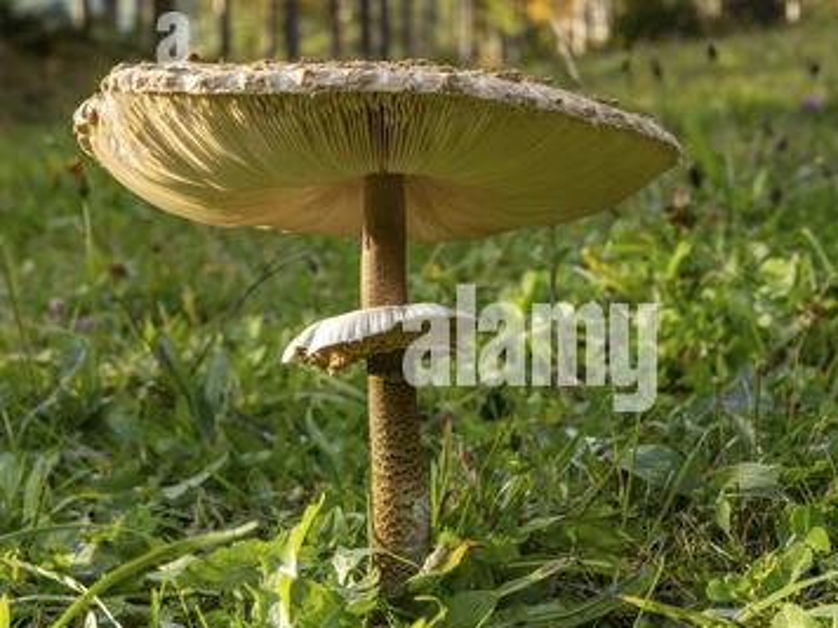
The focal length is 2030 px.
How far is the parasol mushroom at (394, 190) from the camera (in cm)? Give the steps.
Edges: (78, 145), (679, 145)
True size: about 18.3 cm
Size in pixels = 679 - 78 = 601 px
Depth = focal length * true size / size in pixels = 2030 * 18.3 / 601 = 61.8 cm
